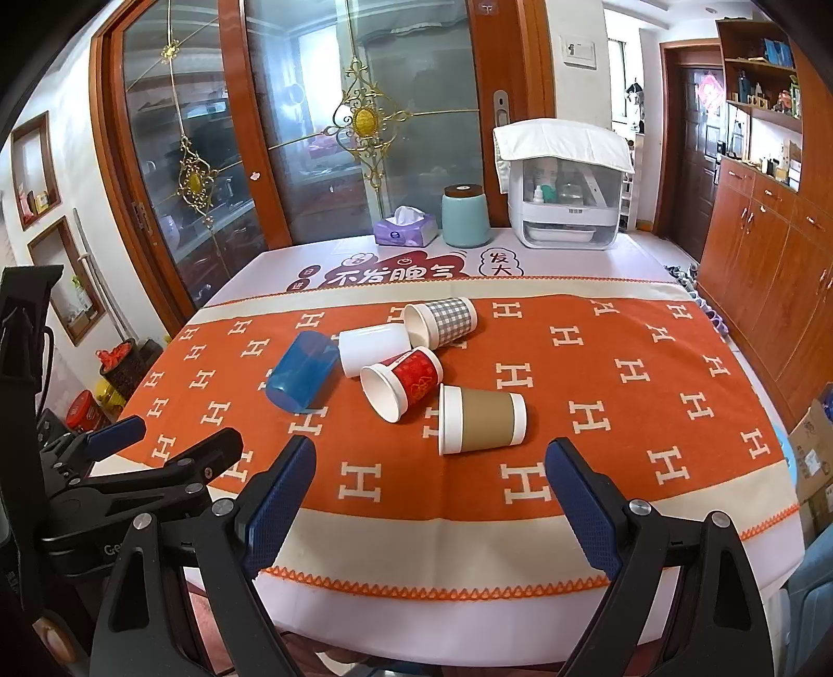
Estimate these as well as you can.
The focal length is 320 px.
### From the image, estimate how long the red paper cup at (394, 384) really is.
3.9 inches

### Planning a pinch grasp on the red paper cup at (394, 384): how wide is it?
2.3 inches

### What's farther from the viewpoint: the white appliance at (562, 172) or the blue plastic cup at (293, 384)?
The white appliance

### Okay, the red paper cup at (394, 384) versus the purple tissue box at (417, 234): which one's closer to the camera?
The red paper cup

